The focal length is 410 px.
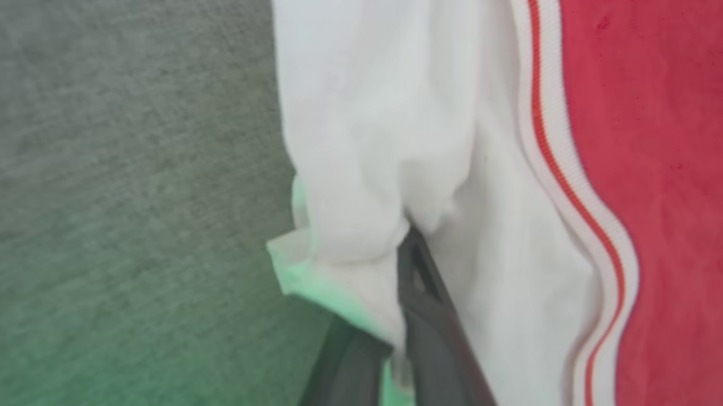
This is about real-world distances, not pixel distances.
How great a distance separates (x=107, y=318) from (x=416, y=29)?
8.1 centimetres

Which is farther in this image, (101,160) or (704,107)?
(704,107)

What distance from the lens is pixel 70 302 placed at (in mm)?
75

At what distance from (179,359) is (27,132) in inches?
1.89

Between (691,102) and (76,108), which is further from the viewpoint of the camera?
(691,102)

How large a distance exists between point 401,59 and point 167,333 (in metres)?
0.070

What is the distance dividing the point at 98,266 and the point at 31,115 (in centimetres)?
2.8

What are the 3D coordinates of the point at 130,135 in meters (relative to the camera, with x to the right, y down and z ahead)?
(-0.042, -0.012, 0.077)

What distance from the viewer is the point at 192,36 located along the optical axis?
8.0 cm

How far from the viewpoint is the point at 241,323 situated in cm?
8.4

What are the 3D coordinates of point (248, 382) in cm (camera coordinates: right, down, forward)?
(-2.2, 3.5, 8.5)

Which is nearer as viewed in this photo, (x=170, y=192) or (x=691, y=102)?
(x=170, y=192)

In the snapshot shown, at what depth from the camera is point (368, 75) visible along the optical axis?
0.082m

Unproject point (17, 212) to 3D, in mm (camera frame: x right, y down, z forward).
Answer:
(-58, 1, 73)

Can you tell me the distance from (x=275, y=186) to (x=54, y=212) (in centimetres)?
3.7

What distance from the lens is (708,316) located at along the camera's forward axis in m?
0.124

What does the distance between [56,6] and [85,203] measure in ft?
0.119

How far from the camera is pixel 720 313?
12.7 cm

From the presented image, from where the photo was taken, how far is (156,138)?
79 millimetres

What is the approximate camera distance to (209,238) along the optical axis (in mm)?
81

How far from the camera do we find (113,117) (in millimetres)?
77
